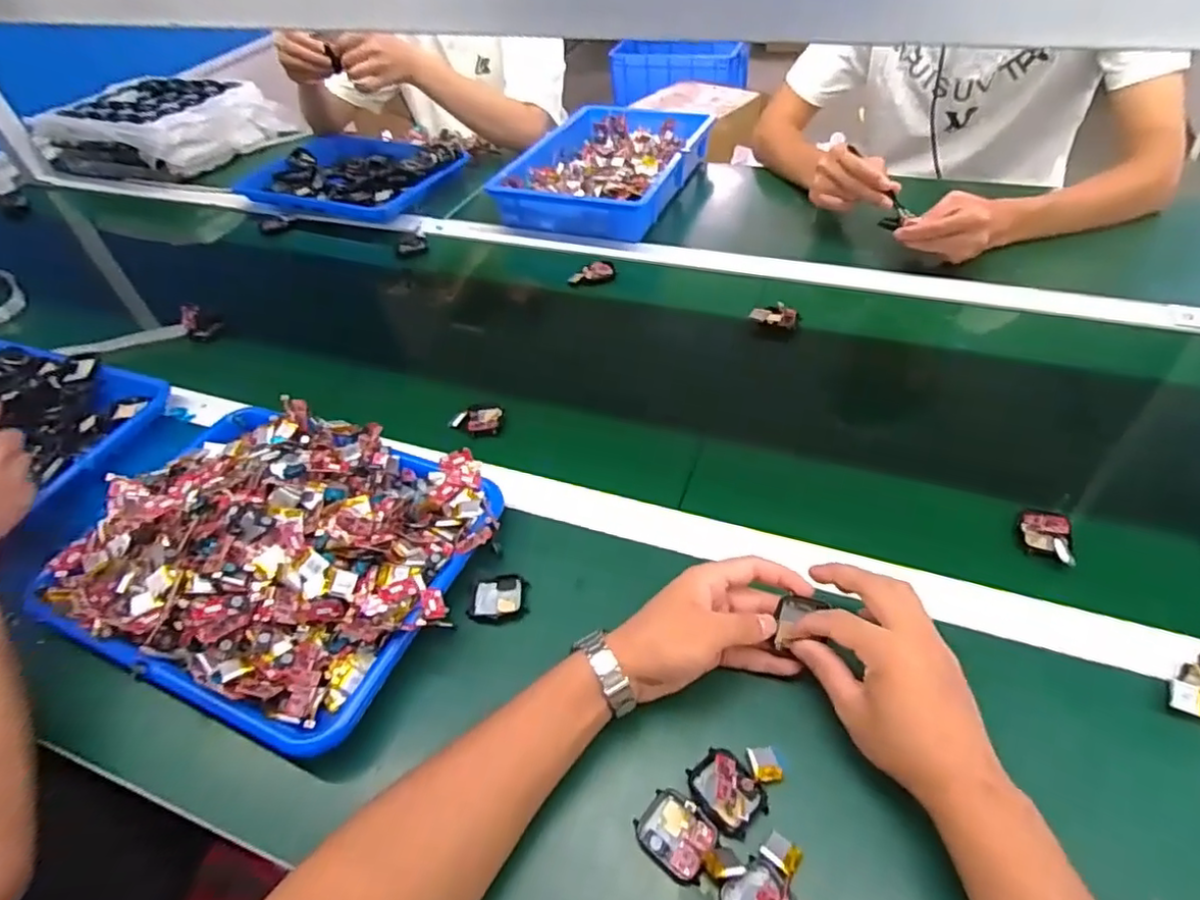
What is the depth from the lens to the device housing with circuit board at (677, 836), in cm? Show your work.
Opposite edges: (636, 819), (703, 871)
True size across the view: about 5.2 cm
Apparent size = sqrt((703 - 636)^2 + (871 - 819)^2) = 85 px
Focal length: about 640 px
Distance = focal length * true size / apparent size = 640 * 5.2 / 85 = 39.2 cm
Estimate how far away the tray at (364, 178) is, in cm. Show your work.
Opposite edges: (235, 190), (465, 154)
True size across the view: about 38.9 cm
Apparent size = sqrt((465 - 235)^2 + (190 - 154)^2) = 233 px
Distance = focal length * true size / apparent size = 640 * 38.9 / 233 = 106.8 cm
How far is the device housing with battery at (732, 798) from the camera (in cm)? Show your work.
Opposite edges: (707, 752), (767, 813)
True size across the view: about 5.5 cm
Apparent size = sqrt((767 - 707)^2 + (813 - 752)^2) = 86 px
Distance = focal length * true size / apparent size = 640 * 5.5 / 86 = 40.9 cm
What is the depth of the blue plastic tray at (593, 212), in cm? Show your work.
Opposite edges: (485, 191), (712, 118)
True size across the view: about 37.9 cm
Apparent size = sqrt((712 - 485)^2 + (191 - 118)^2) = 238 px
Distance = focal length * true size / apparent size = 640 * 37.9 / 238 = 101.9 cm
